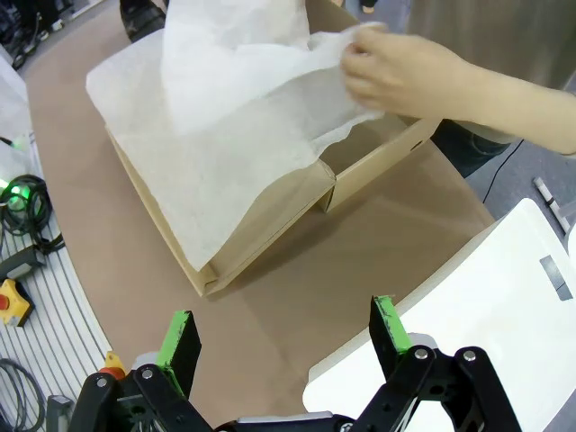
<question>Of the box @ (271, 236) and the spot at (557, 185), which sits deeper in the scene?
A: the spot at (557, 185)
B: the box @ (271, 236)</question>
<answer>A</answer>
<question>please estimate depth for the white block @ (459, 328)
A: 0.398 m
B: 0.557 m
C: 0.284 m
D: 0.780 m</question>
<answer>A</answer>
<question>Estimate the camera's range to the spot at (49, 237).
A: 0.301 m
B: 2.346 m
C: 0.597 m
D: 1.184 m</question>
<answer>C</answer>
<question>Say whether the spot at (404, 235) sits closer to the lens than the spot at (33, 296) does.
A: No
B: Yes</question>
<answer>B</answer>
